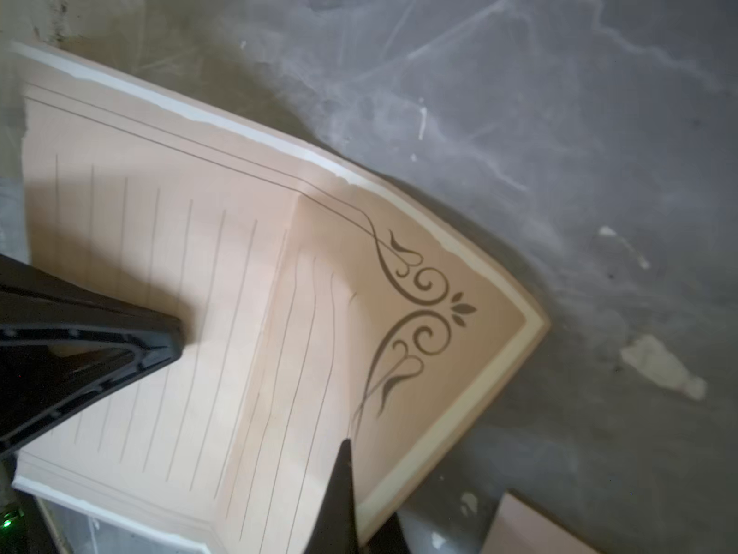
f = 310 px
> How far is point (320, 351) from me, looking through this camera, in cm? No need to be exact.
11 centimetres
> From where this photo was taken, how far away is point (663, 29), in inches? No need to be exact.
3 inches
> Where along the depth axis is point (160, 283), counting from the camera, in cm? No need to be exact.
12 centimetres
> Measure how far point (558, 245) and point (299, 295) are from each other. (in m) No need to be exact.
0.08 metres
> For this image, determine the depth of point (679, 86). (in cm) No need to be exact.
7 centimetres
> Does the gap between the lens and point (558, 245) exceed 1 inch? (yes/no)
yes
